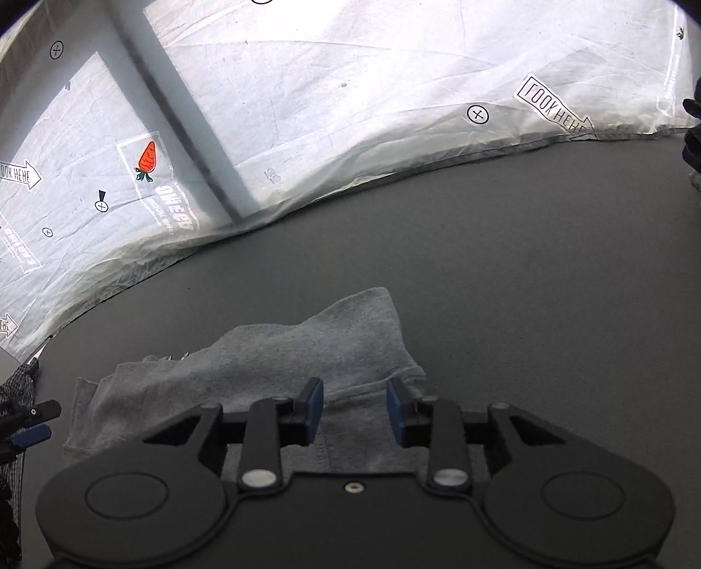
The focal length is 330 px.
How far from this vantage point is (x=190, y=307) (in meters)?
0.382

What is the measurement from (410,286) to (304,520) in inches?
9.95

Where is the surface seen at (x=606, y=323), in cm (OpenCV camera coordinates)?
(19.1, 1.4, 19.9)

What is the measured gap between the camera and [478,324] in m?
0.241

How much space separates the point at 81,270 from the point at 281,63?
593 millimetres

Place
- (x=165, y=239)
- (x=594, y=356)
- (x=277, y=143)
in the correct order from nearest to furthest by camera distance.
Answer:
(x=594, y=356) → (x=277, y=143) → (x=165, y=239)

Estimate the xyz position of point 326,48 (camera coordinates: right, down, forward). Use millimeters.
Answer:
(-35, -285, 279)

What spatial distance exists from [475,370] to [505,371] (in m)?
0.022

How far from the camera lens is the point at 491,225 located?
0.302 meters

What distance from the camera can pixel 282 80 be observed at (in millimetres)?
304

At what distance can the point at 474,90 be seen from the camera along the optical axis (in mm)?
339

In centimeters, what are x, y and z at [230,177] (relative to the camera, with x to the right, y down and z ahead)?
(-17.3, -17.2, 39.2)

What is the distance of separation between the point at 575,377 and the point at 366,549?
210 millimetres

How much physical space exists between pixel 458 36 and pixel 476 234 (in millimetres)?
249

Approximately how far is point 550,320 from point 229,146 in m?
0.404

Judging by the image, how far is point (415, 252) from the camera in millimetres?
311

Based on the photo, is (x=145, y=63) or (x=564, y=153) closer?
(x=145, y=63)

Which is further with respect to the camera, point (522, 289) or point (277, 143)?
point (277, 143)

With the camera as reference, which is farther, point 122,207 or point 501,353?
point 122,207

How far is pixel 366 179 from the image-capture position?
406 mm

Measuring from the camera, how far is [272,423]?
8.0cm

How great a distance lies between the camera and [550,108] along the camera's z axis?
0.338 m

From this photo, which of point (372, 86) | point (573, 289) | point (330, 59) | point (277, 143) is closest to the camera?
point (573, 289)
